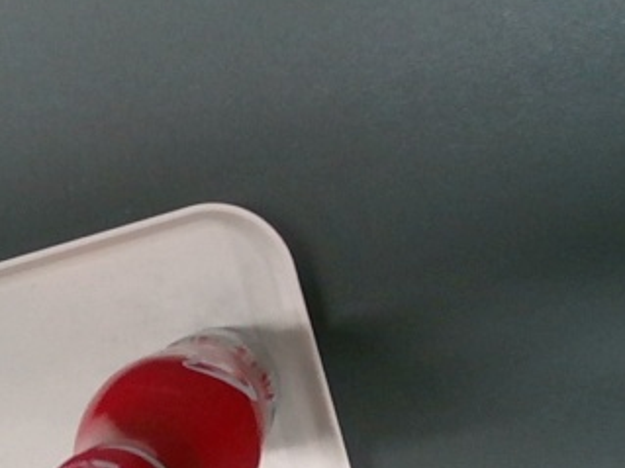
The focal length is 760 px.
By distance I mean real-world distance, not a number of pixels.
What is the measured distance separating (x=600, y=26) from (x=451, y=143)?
75 mm

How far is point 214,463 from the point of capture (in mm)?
181

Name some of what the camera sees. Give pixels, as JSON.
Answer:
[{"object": "sharp coke bottle", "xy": [165, 459]}]

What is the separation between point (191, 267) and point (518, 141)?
142 mm

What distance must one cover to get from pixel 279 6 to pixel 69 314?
15.6 cm

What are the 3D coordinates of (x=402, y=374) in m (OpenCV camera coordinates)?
(0.036, 0.058, 0.313)

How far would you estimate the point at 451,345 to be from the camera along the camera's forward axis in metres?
0.314

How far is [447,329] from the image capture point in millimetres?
314

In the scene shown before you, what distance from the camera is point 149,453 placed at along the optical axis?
0.156m

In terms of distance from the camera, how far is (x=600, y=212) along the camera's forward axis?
1.044ft

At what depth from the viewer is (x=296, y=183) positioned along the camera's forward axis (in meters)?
0.315

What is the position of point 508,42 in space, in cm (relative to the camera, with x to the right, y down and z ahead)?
(7.8, -7.7, 32.0)

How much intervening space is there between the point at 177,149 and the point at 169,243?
0.040m

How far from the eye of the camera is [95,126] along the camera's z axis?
31.4cm

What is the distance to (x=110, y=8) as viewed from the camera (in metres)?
0.316
